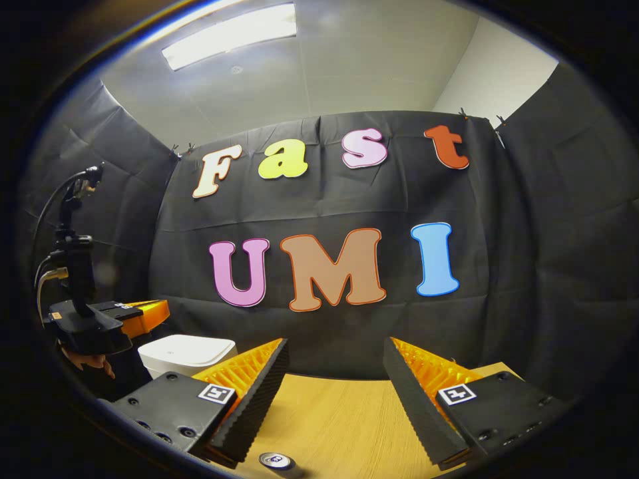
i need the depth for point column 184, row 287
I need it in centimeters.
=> Approximately 90.9 cm.
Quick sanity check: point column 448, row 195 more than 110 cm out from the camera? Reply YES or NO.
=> NO
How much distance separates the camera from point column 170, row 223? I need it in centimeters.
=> Roughly 103.3 cm from the viewpoint.
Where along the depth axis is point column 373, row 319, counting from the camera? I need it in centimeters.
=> Estimated at 71.8 cm.
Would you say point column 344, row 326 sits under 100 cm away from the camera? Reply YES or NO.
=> YES
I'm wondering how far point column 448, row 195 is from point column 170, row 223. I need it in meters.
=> The distance is about 1.400 m.
